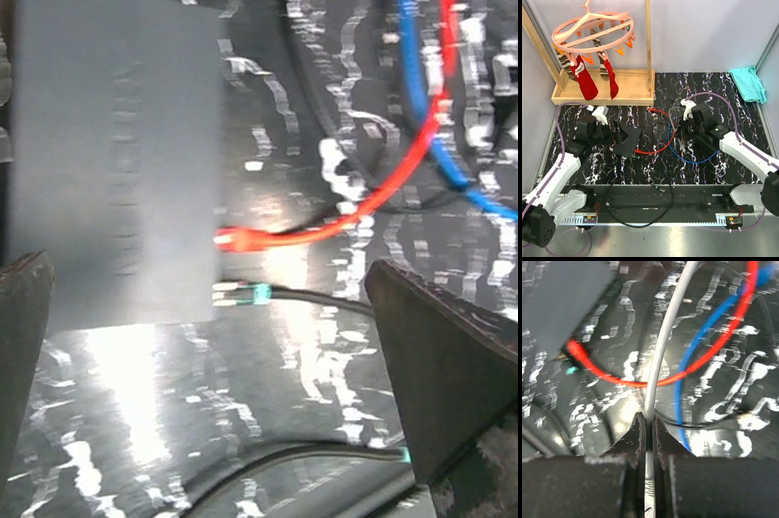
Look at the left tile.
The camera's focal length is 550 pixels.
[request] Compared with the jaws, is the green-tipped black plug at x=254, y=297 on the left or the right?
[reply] Right, judging by the image.
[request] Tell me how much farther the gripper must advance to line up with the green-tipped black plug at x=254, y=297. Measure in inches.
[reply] About 3 inches.
